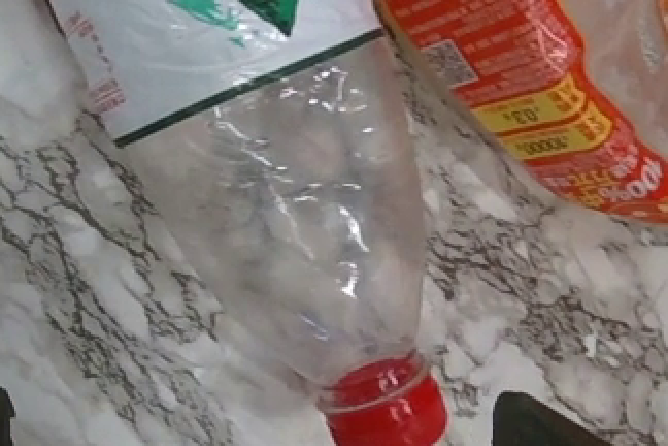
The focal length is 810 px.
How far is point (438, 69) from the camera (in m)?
0.229
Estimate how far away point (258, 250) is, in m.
0.188
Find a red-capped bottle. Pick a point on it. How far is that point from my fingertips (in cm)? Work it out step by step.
Where the fingertips would meet: pixel (250, 410), depth ≈ 14.9 cm
Red-capped bottle: pixel (240, 71), depth ≈ 16.8 cm
Ahead = object depth - fingertip depth = 16.8 - 14.9 = 1.9 cm
Right of the fingertips ≈ -0.3 cm
Down from the fingertips ≈ -6.8 cm
Distance = √(ahead² + right² + down²) = √(1.9² + (-0.3)² + (-6.8)²) = 7.1 cm
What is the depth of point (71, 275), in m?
0.212
